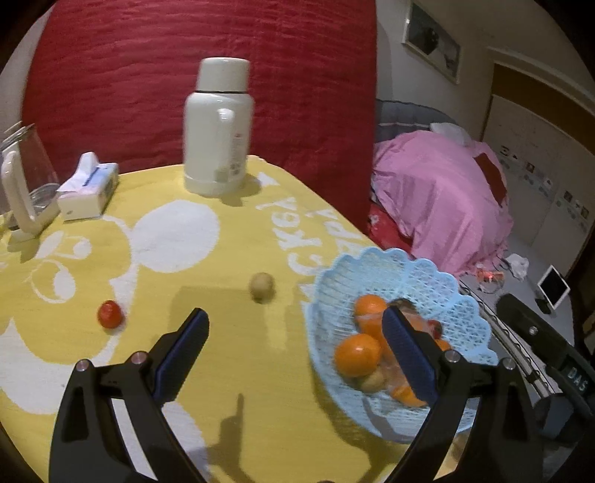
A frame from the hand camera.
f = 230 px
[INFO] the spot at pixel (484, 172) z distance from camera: 121 cm
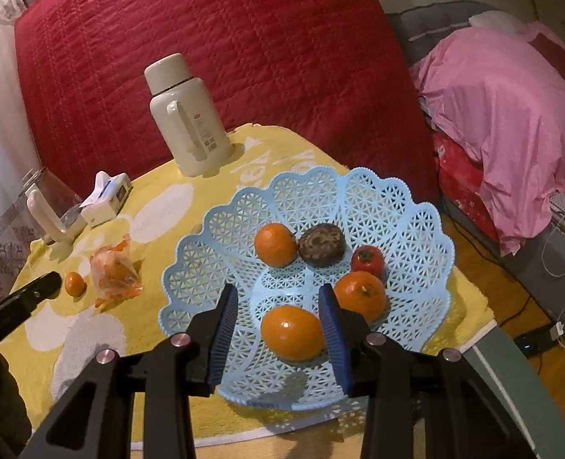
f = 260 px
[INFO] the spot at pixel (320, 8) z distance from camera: 77 cm
